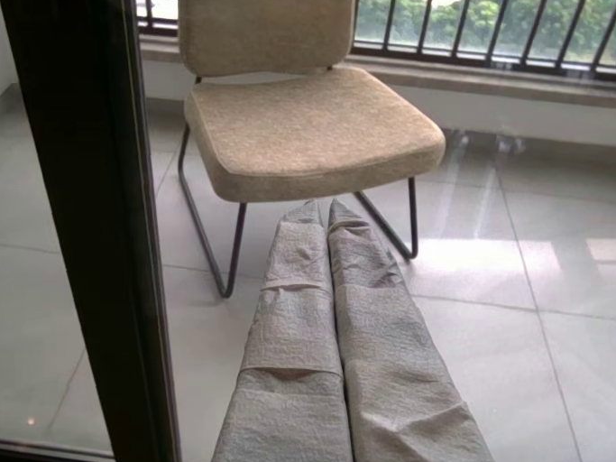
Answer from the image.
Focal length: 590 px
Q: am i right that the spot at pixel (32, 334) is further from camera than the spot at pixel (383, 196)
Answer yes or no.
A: no
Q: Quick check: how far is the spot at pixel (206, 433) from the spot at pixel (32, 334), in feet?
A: around 1.7 ft
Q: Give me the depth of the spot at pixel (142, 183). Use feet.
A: around 2.1 ft
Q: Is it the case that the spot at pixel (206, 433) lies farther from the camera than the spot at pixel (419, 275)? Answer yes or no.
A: no
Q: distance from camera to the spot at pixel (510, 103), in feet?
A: around 6.8 ft
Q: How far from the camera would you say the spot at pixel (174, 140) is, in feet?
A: around 7.0 ft
